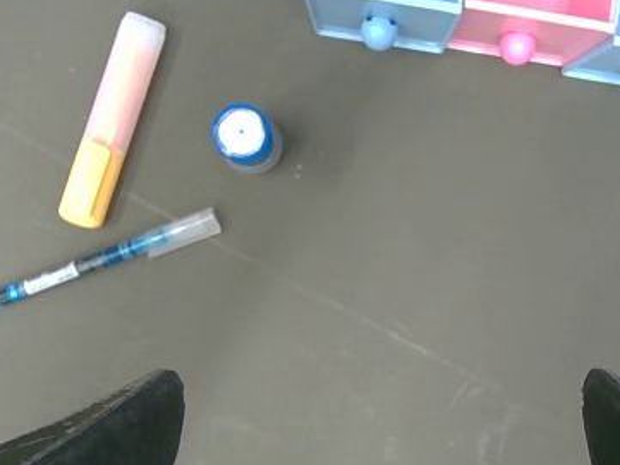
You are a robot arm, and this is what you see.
Measure the point at (469, 297) to the point at (213, 405), straight line. (in cm) Number only. 16.4
How far does the camera sit from the point at (560, 373)? (in cm) Number only. 39.2
Could you tell me how far apart the point at (478, 234) and the point at (366, 340) really are? (in cm) Number only. 9.1
Say how far the point at (311, 205) is from the point at (560, 373). (in cm) Number only. 18.2
